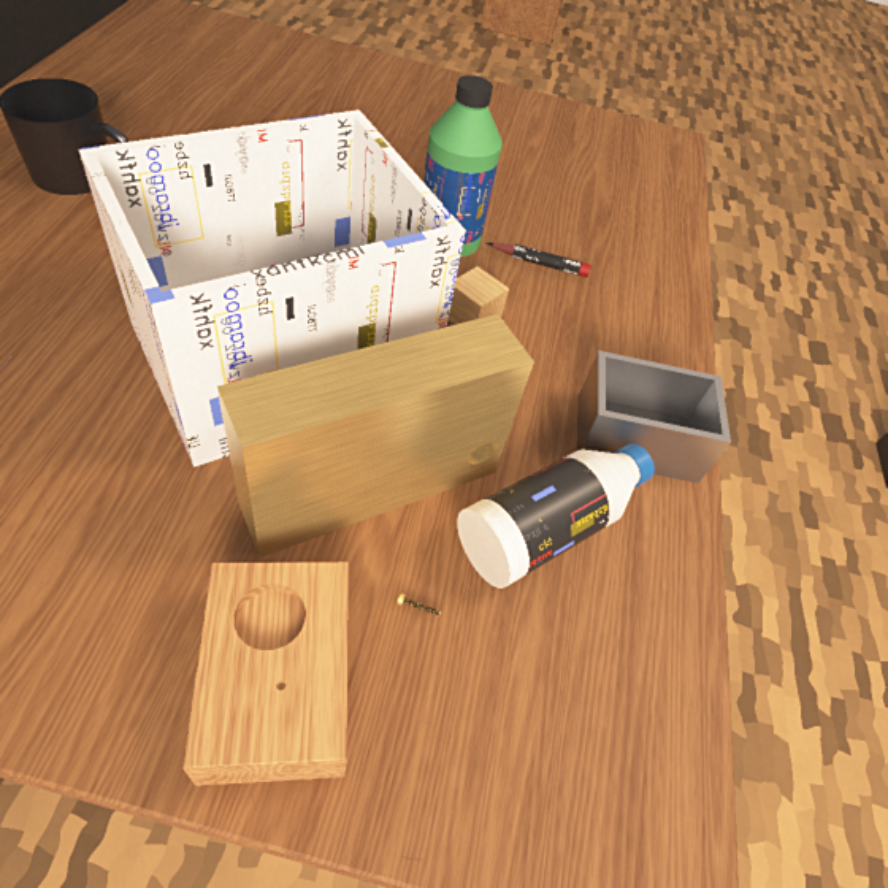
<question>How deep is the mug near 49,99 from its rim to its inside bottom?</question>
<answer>Roughly 69 millimetres.</answer>
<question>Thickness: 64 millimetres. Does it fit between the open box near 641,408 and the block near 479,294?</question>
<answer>Yes.</answer>
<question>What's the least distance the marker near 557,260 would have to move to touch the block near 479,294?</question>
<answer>Roughly 78 millimetres.</answer>
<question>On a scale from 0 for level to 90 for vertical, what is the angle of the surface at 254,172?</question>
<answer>Roughly 90°.</answer>
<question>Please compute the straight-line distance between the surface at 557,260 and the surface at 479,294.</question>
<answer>Roughly 130 millimetres.</answer>
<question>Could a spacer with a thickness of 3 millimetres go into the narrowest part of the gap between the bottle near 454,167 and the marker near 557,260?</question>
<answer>Yes.</answer>
